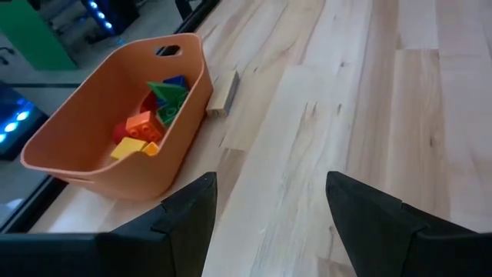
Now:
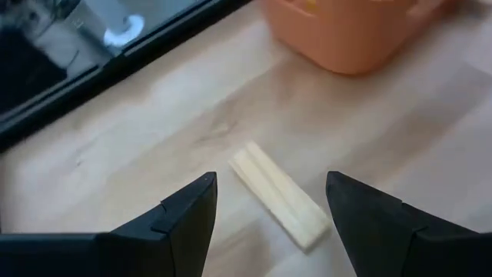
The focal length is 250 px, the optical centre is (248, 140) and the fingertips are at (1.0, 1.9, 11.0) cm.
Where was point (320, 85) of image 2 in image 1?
[142, 208]
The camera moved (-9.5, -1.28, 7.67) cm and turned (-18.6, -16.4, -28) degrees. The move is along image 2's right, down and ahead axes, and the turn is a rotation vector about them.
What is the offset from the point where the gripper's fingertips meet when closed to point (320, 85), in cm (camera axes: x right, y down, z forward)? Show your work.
In image 1: (142, 208)
Lens distortion: small
Without the rotation = (142, 208) rotated by (18.6, 16.4, 28) degrees = (219, 90)
Disparity in x = 219 - 320 = -101 px
Pixels from centre = 219 - 248 = -29 px
Depth = (focal length * move right - pixels from centre * move ahead) / disparity = (250 * (-9.5) - (-29) * 7.67) / (-101) = (-2375 - (-222.43)) / (-101) = -2152.57 / (-101) = 21.3 cm
Right of the camera = (x - centre x) * depth / focal length = (320 - 248) * 21.3 / 250 = 6.1 cm
Down from the camera = (y - centre y) * depth / focal length = (85 - 140) * 21.3 / 250 = -4.7 cm
Offset = (right, down, depth) - fingertips = (6.1, -4.7, 21.3) - (1.0, 1.9, 11.0) = (5.1, -6.6, 10.3) cm
Between the fingers? no
